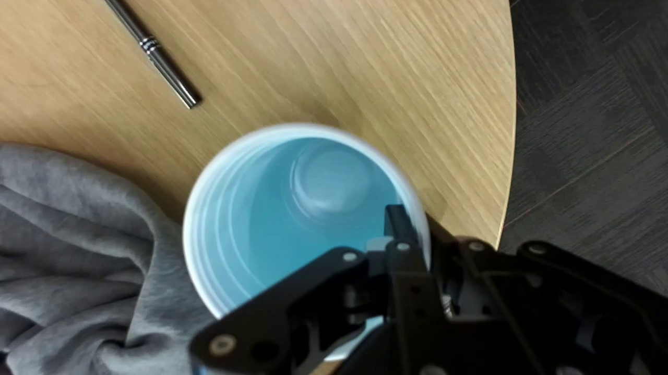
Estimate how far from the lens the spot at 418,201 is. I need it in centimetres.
approximately 14.6 cm
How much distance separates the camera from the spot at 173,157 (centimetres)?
approximately 28.7 cm
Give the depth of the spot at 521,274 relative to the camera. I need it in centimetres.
approximately 10.9 cm
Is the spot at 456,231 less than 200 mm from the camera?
no
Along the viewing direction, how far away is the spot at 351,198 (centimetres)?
approximately 25.0 cm
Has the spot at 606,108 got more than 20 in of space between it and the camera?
yes
